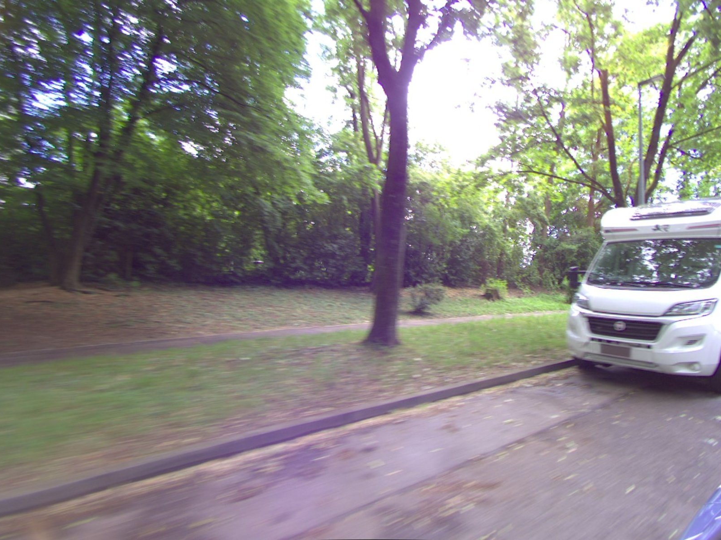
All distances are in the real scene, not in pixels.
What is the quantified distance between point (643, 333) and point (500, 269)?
18045 millimetres

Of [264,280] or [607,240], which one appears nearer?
[607,240]

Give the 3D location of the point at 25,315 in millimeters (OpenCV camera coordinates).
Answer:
(-8063, 1056, 11067)

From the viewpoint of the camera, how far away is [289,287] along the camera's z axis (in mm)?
17489

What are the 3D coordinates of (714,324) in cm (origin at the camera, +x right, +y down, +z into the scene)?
(435, 65, 536)

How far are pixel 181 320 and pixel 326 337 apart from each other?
5.17 meters

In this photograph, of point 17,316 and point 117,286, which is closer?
point 17,316

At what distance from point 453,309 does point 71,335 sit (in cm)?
1209

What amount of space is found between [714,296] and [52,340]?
11.6 metres

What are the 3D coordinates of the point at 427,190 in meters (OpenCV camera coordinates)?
(2.66, -3.04, 17.64)

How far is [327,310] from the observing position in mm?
14635

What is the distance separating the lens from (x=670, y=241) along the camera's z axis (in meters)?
6.98

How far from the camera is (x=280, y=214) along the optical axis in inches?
707

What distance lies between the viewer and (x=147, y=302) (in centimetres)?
1301

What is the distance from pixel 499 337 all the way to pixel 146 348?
660 centimetres

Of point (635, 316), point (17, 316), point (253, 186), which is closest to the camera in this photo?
point (635, 316)

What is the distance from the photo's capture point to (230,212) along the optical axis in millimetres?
16646

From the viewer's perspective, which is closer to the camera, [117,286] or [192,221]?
[117,286]

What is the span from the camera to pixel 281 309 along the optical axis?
45.9 feet

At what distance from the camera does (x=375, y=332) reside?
748cm

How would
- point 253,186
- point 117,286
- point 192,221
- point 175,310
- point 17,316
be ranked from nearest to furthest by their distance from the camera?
point 17,316
point 175,310
point 117,286
point 253,186
point 192,221

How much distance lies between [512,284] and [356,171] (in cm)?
1199

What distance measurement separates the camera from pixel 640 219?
7084 mm
